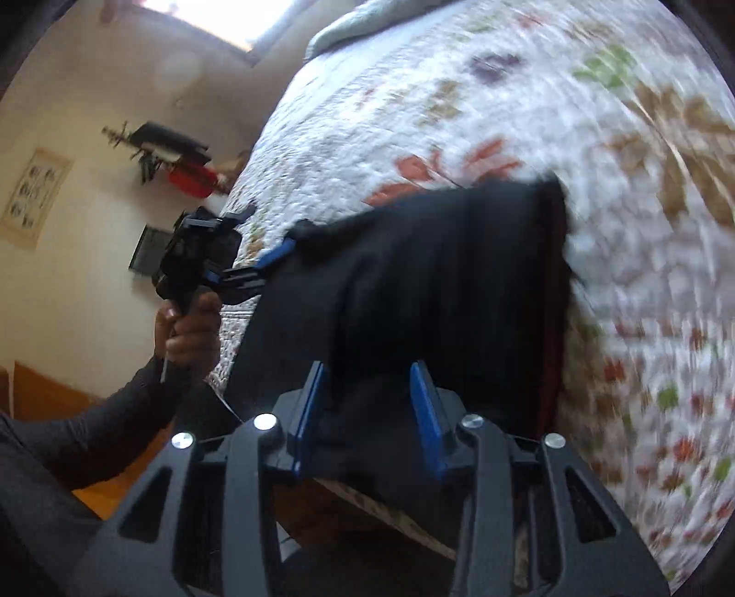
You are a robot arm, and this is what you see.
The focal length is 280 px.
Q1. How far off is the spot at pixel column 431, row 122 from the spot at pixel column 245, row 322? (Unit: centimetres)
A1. 36.9

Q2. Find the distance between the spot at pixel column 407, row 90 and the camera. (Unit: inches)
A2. 11.6

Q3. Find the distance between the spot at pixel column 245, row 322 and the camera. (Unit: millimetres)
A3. 406

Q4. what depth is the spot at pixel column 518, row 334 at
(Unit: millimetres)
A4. 119

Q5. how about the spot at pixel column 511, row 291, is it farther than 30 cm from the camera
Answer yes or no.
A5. no

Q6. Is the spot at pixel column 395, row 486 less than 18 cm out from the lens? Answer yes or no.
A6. yes

